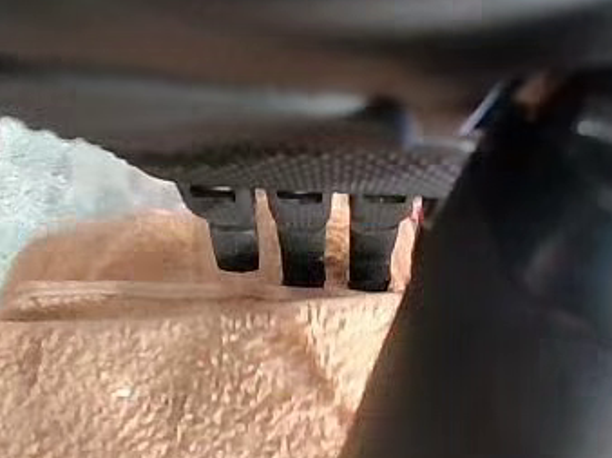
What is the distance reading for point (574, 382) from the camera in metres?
0.06

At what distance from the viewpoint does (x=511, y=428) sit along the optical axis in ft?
0.20

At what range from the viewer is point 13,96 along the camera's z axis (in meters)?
0.07

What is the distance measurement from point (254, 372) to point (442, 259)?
66 mm

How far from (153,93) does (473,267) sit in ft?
0.14

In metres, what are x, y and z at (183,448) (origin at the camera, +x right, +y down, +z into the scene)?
(-0.028, 0.049, 0.117)

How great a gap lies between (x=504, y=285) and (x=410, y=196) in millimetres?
39

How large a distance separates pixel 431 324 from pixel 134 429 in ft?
0.27

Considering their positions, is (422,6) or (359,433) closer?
(422,6)

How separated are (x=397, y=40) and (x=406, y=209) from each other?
0.06 meters

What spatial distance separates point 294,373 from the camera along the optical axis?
12.0 cm

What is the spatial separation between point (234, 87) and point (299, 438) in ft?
0.26

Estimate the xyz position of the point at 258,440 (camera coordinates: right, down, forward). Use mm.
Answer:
(-11, 47, 116)

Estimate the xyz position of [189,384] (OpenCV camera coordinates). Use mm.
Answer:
(-27, 35, 121)

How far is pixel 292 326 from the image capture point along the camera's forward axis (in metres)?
0.12

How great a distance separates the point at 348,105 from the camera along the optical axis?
6.4 centimetres

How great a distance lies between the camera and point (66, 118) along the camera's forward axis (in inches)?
2.95

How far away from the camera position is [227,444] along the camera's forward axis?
116 mm

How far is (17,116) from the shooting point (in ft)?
0.25
